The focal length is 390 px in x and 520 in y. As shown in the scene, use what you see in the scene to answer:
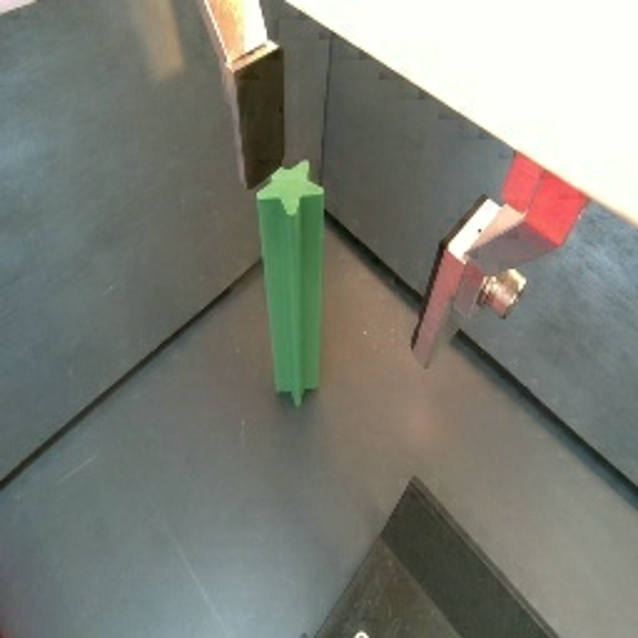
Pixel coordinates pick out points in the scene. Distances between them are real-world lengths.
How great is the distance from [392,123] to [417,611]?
12.08 inches

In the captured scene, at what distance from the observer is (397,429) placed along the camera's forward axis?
0.30m

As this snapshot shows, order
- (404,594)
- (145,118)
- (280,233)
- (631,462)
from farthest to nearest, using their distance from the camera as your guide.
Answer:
(145,118) → (631,462) → (404,594) → (280,233)

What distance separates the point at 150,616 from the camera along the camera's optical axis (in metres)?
0.25

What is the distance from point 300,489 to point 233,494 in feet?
0.16

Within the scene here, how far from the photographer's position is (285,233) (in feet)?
0.70

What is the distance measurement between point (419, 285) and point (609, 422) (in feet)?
0.53

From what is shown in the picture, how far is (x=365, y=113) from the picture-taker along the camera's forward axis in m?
0.39

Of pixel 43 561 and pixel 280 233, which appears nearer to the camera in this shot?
pixel 280 233

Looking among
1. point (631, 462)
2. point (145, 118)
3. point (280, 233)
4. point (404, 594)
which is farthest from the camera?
point (145, 118)

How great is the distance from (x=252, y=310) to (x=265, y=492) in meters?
0.13

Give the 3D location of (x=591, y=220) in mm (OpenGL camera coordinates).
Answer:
(210, 57, -290)

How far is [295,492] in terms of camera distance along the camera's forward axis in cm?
28.2

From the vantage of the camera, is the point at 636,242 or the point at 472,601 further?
the point at 636,242

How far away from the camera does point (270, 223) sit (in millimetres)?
211

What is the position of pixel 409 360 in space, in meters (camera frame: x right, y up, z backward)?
(0.084, -0.025, -0.334)

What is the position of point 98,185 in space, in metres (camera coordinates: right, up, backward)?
(-0.167, 0.080, -0.303)

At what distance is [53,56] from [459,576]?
387 millimetres

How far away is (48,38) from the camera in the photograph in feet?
0.93

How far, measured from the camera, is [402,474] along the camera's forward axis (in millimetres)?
288

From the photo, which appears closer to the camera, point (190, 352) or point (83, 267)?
point (83, 267)

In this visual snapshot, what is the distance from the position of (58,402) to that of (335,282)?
24.1cm

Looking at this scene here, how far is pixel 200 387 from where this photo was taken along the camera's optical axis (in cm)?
32.1
